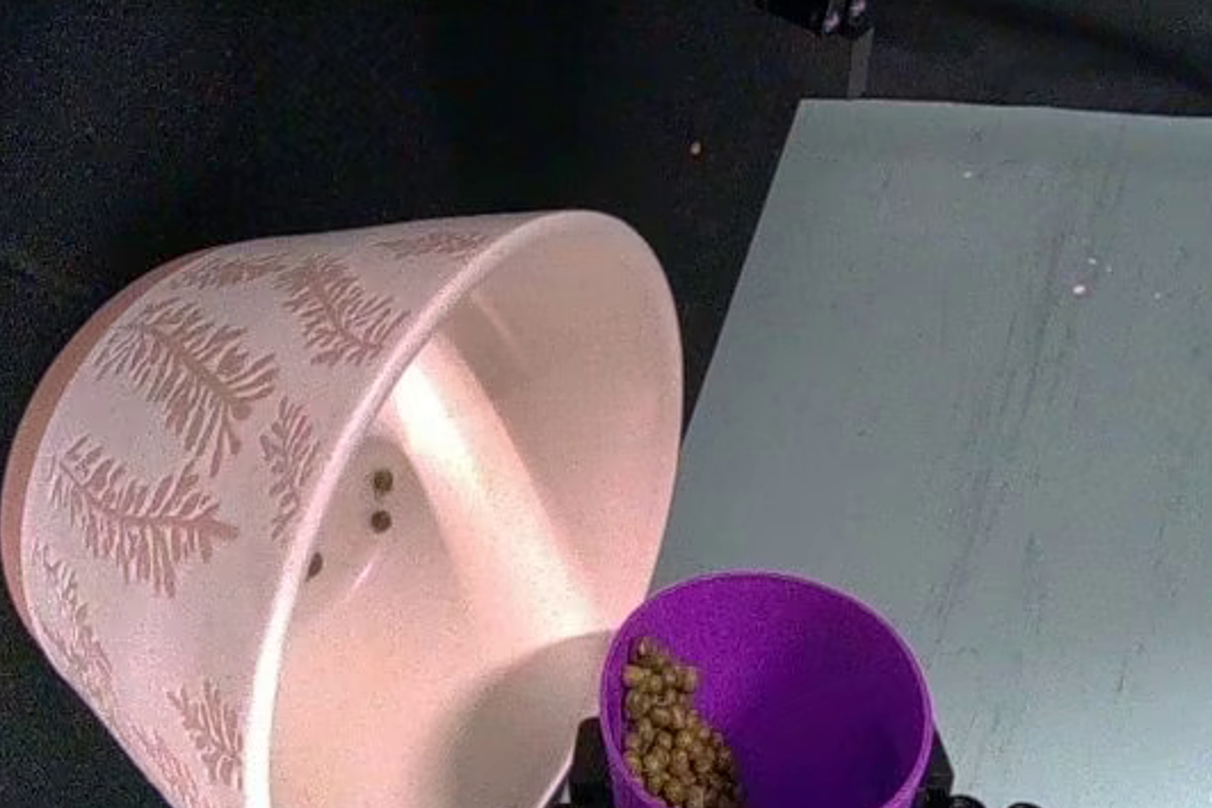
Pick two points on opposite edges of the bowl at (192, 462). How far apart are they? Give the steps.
Actual span ~ 12.5 cm
Edges: (126, 752), (654, 256)
Apparent span = sqrt((654 - 126)**2 + (752 - 256)**2) = 724 px
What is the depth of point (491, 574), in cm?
23.2
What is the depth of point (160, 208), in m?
0.169
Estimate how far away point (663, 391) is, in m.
0.215
